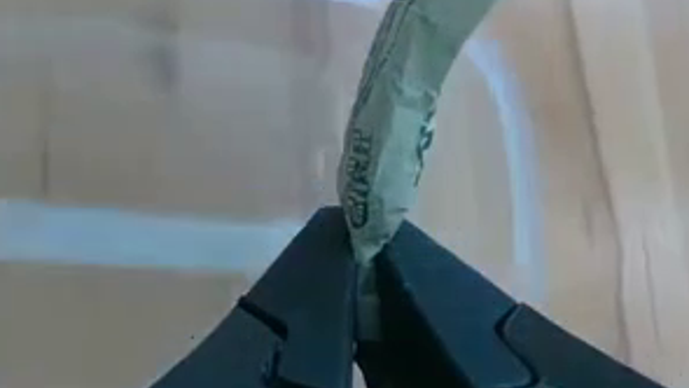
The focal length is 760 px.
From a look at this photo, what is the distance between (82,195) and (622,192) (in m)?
0.17

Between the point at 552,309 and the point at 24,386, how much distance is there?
0.15 metres

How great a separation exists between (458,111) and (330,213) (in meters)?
0.12

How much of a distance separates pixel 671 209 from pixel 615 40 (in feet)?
0.20

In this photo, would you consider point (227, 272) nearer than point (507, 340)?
No

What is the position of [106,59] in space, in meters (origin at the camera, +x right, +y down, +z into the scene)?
(-0.055, -0.031, 0.172)

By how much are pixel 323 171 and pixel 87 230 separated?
0.06 meters

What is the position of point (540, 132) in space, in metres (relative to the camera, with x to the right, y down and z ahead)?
(0.060, -0.020, 0.239)

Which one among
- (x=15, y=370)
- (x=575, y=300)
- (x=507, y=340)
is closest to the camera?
(x=507, y=340)

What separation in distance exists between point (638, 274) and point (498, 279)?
5.9 centimetres

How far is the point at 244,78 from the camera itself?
0.19 metres

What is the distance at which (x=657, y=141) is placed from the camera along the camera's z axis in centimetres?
26.6

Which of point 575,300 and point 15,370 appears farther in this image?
point 575,300

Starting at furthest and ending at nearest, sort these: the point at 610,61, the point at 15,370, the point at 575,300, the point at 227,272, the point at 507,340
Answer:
1. the point at 610,61
2. the point at 575,300
3. the point at 227,272
4. the point at 15,370
5. the point at 507,340

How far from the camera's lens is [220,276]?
0.18m

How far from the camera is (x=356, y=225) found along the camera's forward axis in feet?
0.31

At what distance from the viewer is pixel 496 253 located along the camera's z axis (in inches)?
8.73

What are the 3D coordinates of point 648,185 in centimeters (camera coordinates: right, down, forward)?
(10.1, -0.3, 26.1)

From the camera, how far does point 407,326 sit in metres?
0.08

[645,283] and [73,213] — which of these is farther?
[645,283]

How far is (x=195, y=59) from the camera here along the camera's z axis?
0.600 ft

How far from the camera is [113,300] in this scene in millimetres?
165

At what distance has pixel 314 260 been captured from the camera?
89mm
